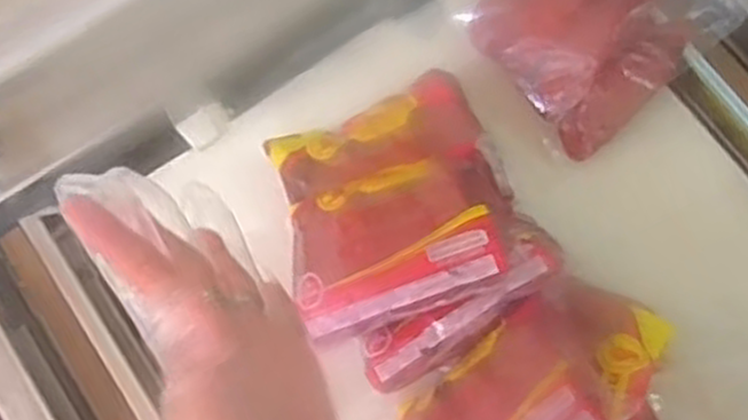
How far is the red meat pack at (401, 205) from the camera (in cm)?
53.1
